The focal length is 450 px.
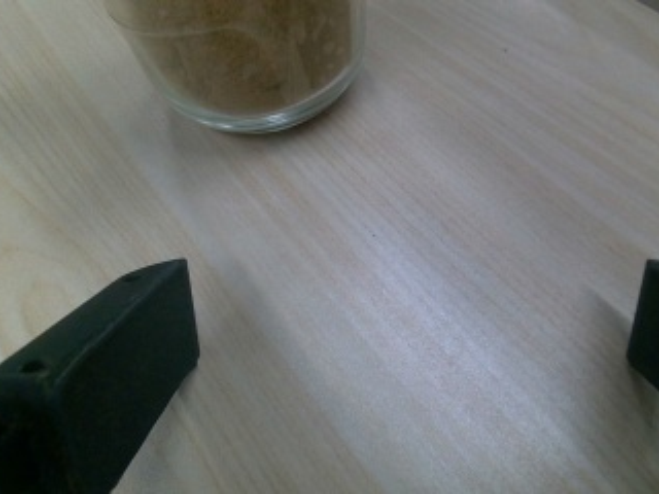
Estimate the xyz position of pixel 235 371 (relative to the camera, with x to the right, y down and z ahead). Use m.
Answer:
(-0.027, 0.037, 0.135)

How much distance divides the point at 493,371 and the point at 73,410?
0.104 meters

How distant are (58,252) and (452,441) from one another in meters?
0.142

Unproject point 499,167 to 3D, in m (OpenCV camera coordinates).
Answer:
(0.063, -0.029, 0.159)

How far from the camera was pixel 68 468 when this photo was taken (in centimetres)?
6.5

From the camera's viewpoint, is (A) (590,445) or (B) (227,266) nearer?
(A) (590,445)

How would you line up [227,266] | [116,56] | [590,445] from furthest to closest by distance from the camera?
1. [116,56]
2. [227,266]
3. [590,445]

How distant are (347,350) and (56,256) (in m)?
0.105

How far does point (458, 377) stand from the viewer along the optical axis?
127 millimetres

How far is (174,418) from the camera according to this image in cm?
13.1

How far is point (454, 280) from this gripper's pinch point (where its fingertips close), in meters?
0.036

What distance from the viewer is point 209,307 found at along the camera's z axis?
14.6 centimetres

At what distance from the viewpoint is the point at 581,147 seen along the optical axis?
0.524 feet

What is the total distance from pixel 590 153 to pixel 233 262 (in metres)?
0.135

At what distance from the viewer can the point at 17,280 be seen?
0.520 ft

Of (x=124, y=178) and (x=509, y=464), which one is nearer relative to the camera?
(x=509, y=464)

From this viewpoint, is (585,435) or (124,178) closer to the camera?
(585,435)

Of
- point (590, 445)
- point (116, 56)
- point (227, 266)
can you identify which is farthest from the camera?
point (116, 56)

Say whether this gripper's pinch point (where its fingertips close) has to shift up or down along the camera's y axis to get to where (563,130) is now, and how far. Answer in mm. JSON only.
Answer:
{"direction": "up", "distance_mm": 51}

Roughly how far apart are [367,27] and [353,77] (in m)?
0.046

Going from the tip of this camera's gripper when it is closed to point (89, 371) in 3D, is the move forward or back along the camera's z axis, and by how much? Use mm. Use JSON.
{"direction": "back", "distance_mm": 43}

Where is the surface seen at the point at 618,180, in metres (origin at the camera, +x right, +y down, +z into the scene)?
(0.104, -0.024, 0.151)

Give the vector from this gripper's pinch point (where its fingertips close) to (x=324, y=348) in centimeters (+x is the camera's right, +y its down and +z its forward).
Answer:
(-2.1, 2.4, 2.4)

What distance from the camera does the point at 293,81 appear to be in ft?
0.517

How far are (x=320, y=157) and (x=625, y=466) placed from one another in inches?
5.36

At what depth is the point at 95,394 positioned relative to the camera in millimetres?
70

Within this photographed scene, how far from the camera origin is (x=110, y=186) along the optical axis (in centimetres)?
17.4
